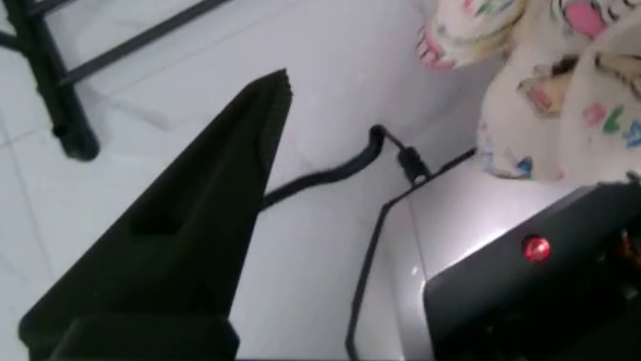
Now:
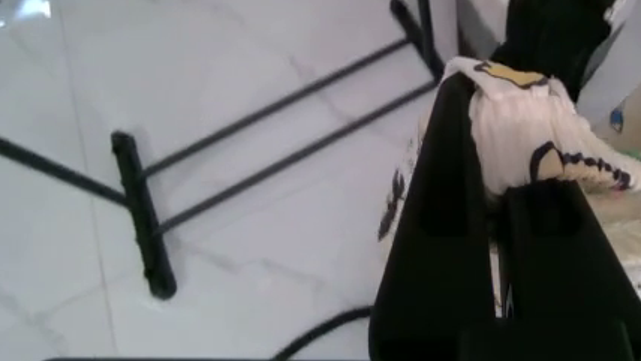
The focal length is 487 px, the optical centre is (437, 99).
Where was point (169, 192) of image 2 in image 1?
[76, 33]
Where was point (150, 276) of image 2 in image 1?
[62, 133]
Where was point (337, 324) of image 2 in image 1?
[297, 189]
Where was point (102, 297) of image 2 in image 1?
[8, 158]
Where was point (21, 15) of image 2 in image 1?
out of view
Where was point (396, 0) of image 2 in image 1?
out of view
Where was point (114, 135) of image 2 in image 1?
out of view
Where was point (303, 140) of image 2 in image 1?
out of view
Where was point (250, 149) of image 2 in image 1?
out of view
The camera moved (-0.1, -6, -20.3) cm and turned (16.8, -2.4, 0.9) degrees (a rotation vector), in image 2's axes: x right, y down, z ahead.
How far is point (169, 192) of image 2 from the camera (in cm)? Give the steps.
Same point in image 1: (76, 33)
Lens distortion: small
With the camera's turn undone = (76, 33) rotated by (-16.8, 2.4, -0.9) degrees = (105, 182)
Disparity in x = 105 - 169 = -64 px
Pixels from centre = 105 - 437 = -332 px
Depth = (focal length * move right - pixels from centre * move ahead) / disparity = (487 * (-0.1) - (-332) * (-20.3)) / (-64) = (-48.7 - 6739.6) / (-64) = -6788.3 / (-64) = 106.1 cm
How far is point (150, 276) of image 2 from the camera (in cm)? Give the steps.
Same point in image 1: (62, 133)
Lens distortion: too large to triangulate
Depth by eye ~ 93.3 cm
